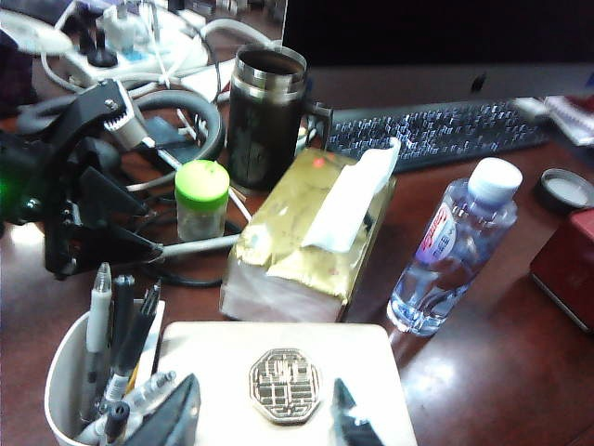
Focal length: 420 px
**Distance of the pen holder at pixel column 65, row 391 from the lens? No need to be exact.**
24 cm

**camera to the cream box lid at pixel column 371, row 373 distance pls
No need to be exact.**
27 cm

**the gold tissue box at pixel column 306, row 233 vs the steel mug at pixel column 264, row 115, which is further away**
the steel mug

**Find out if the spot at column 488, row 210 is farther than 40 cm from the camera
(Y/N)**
N

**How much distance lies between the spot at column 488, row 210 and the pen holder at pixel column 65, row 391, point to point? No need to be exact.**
30 cm

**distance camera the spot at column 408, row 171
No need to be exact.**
62 cm

